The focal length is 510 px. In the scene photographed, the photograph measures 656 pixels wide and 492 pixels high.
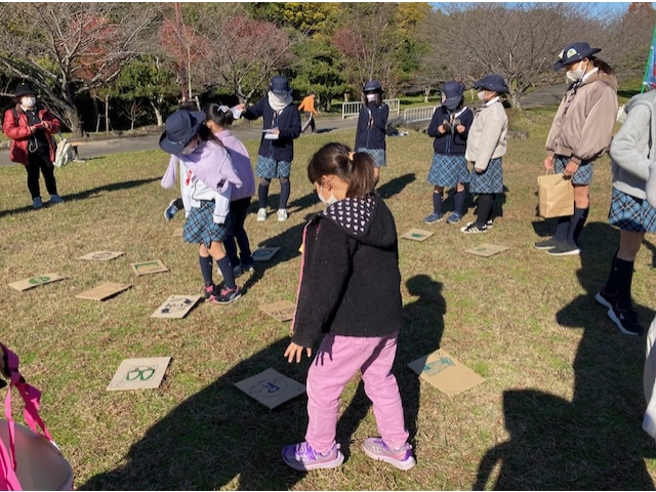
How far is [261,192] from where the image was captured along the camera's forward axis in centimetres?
680

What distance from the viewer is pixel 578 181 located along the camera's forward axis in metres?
5.02

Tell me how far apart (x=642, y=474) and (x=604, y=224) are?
4660mm

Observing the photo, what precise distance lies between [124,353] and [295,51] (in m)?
25.5

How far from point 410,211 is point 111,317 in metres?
4.52

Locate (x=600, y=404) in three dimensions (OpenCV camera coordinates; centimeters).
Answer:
(156, 91, 294)

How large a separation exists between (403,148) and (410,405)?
11.6 meters

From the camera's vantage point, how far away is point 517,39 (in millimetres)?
17281

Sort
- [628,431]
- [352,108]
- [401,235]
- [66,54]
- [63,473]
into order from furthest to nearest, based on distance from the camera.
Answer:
[352,108], [66,54], [401,235], [628,431], [63,473]

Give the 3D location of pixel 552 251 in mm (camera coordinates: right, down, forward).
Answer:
(2372, 59, 5418)

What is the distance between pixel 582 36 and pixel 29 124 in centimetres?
1754

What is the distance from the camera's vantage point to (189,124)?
11.7 feet

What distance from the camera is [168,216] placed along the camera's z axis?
4195 millimetres

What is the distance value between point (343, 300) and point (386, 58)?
27391 millimetres

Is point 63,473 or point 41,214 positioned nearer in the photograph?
point 63,473

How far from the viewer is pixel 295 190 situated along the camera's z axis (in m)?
8.79

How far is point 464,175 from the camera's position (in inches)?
257

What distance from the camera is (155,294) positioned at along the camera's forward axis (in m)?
4.55

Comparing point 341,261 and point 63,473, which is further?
point 341,261

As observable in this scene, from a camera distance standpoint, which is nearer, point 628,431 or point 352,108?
point 628,431

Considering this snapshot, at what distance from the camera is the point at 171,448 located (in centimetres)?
264

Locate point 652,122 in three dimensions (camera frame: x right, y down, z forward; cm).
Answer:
(175, -66, 277)

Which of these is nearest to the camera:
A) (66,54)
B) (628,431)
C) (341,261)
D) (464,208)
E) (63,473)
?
(63,473)
